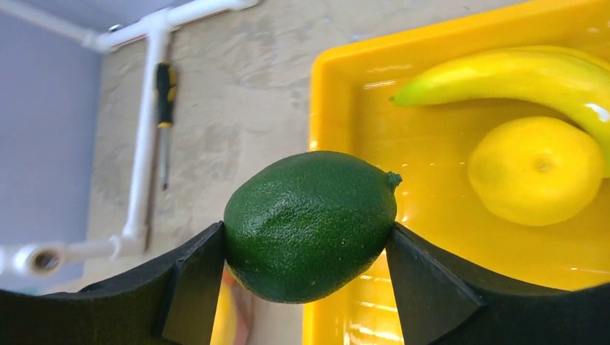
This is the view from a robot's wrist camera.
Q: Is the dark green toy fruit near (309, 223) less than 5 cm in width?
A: No.
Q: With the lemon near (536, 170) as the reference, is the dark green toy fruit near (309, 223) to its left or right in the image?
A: Left.
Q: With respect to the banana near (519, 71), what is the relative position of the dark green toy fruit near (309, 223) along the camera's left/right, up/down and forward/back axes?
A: Left 13.7 cm, down 8.7 cm, back 8.6 cm.
